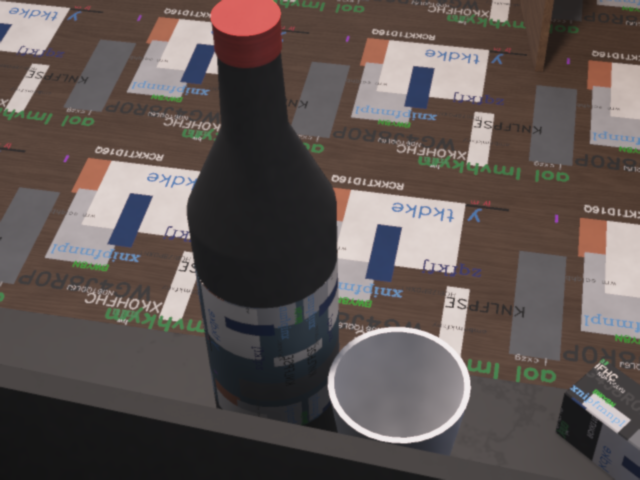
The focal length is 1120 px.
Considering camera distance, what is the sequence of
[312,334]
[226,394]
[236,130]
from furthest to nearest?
1. [226,394]
2. [312,334]
3. [236,130]

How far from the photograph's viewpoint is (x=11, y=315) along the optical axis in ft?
2.494

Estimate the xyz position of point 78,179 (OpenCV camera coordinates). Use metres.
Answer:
(-0.390, -0.098, 1.807)

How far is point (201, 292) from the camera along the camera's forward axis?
0.587 m

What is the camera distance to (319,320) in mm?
590

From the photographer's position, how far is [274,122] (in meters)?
0.509

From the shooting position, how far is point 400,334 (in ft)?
2.023

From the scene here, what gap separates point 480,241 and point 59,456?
3.792ft

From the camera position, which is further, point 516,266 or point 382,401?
point 516,266

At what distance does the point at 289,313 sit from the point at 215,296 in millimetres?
39

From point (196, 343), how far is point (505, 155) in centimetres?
116.8

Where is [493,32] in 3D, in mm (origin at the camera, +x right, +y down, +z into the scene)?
(319, -381, 2053)

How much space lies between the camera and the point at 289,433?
1.797ft

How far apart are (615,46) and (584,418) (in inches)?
58.48

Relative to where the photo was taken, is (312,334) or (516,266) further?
(516,266)

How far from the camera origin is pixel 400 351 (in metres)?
0.625

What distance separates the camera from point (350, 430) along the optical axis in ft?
1.897
